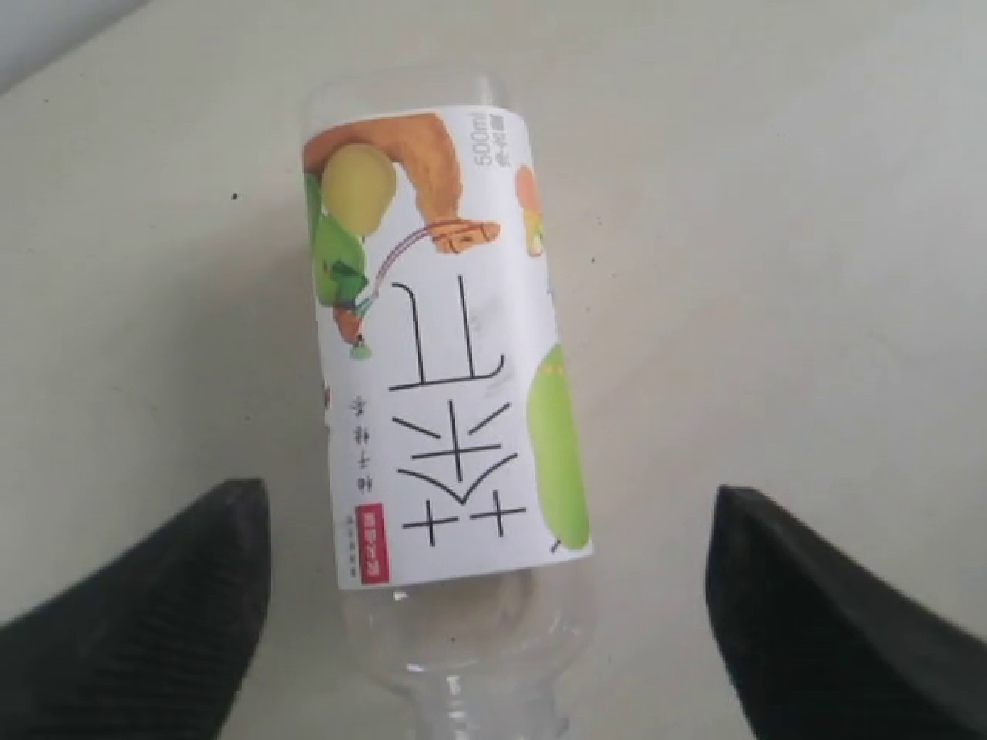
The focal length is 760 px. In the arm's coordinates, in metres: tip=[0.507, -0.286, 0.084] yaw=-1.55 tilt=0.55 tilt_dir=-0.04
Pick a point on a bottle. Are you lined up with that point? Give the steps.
Bottle: pixel (441, 355)
Spot straight below the gripper: (489, 521)
Error right in the image ≈ -0.011 m
Error up in the image ≈ 0.036 m
Image right, in the arm's axes = (cos(yaw), sin(yaw)) = (cos(-1.55), sin(-1.55)) = (0.021, -1.000)
Image up, in the arm's axes = (-sin(yaw), cos(yaw)) = (1.000, 0.021)
Move = error right * image right + error up * image up = -0.011 * (0.021, -1.000) + 0.036 * (1.000, 0.021) = (0.036, 0.012) m
New position = tip + move = (0.507, -0.286) + (0.036, 0.012) = (0.543, -0.274) m
Length of the move = sqrt(0.036^2 + 0.012^2) = 0.038 m
Lined up (within 0.02 m)? 0.038 >= 0.02, so no
